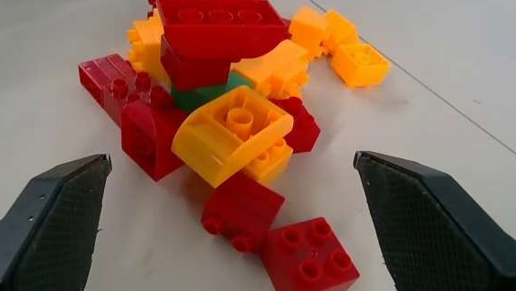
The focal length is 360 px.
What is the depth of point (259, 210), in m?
0.158
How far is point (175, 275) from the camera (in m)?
0.156
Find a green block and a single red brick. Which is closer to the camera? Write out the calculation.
Green block: pixel (206, 95), depth ≈ 17.8 cm
Single red brick: pixel (308, 263), depth ≈ 14.2 cm
Comparison: 14.2 < 17.8
Closer: single red brick
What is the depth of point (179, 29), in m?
0.146
